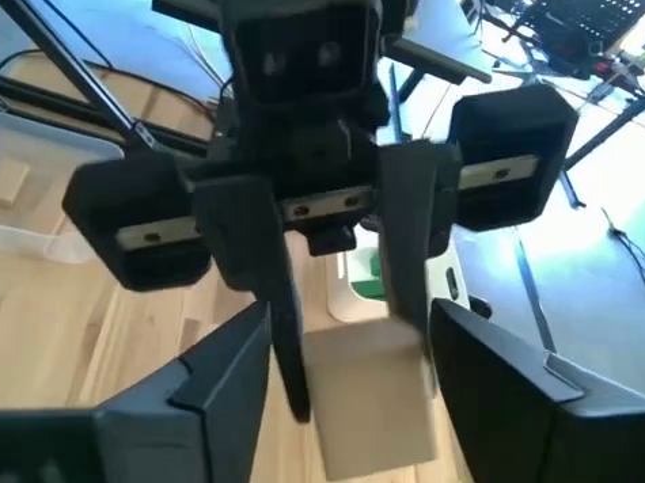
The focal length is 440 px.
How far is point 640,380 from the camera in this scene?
89.63 inches

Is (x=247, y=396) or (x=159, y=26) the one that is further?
(x=159, y=26)

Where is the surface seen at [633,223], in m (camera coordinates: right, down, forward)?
(2.255, -0.133, 3.219)

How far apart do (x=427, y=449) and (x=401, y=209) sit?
0.074 meters

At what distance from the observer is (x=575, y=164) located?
10.946 ft

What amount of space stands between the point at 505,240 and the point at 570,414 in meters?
2.610

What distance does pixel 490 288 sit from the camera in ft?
7.235

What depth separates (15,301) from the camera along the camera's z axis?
0.465m

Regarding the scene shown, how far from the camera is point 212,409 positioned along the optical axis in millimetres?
62

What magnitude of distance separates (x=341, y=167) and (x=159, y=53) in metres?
0.754

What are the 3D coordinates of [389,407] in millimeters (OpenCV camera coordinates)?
(17, 43, 115)

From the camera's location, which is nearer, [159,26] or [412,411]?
[412,411]

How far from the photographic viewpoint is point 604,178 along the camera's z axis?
3.442 metres

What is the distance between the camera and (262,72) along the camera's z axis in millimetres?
147

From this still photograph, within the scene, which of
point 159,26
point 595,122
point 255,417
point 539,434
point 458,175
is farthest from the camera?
point 595,122

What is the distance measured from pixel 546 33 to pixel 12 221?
2.297 metres

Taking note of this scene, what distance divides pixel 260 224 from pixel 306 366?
5.3 cm

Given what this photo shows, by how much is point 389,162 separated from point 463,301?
0.544 meters

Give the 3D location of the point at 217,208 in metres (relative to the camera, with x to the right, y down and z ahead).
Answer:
(-0.035, -0.011, 0.148)

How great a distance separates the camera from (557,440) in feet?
0.195

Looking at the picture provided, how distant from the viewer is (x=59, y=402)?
432 millimetres

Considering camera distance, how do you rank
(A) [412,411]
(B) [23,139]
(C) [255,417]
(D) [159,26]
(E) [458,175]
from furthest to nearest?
1. (D) [159,26]
2. (B) [23,139]
3. (E) [458,175]
4. (A) [412,411]
5. (C) [255,417]

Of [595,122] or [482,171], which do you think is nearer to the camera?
[482,171]
